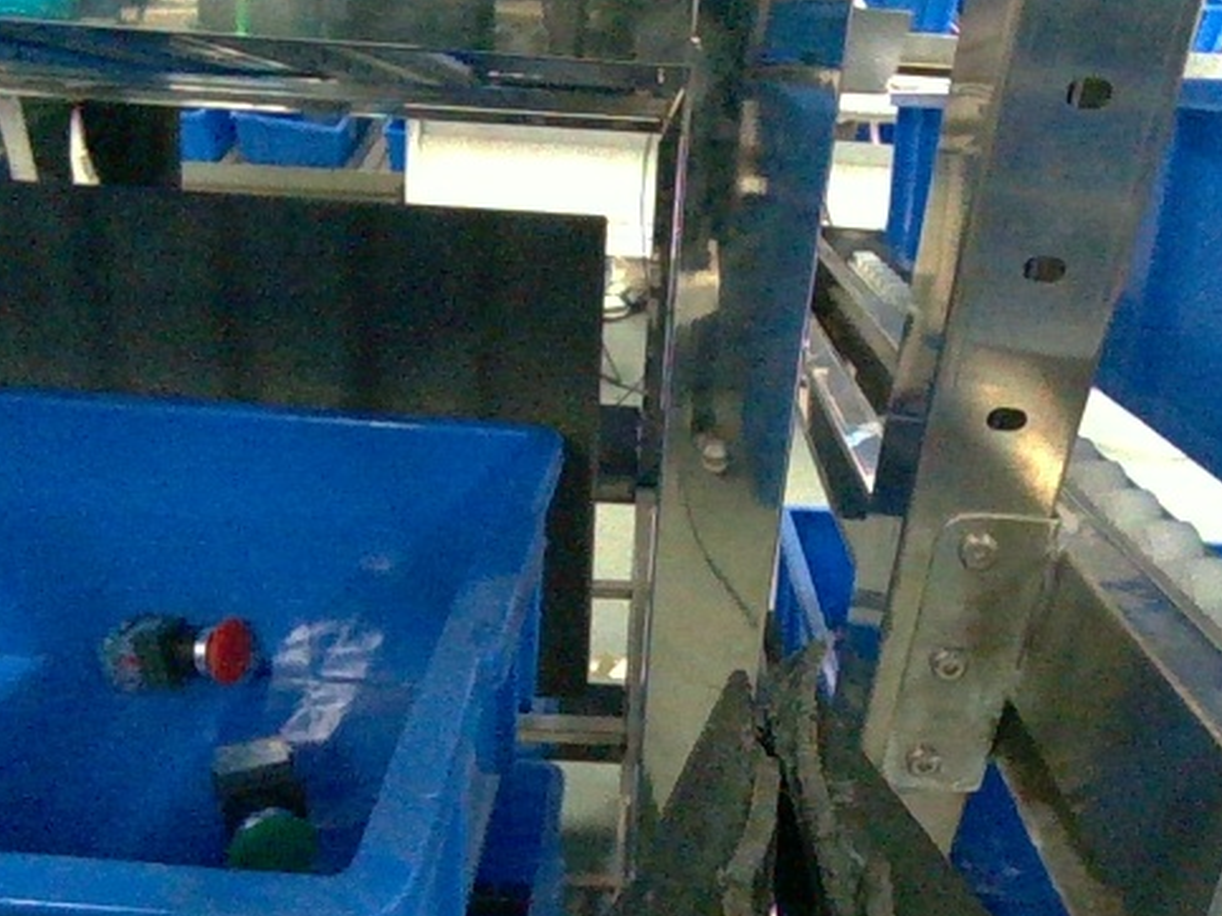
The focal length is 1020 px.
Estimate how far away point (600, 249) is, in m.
0.534
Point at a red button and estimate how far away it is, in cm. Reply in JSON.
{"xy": [231, 643], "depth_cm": 57.1}
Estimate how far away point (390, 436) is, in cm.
54.7
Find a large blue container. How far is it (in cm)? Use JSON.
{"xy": [39, 897], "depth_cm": 23.5}
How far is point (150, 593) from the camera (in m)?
0.587
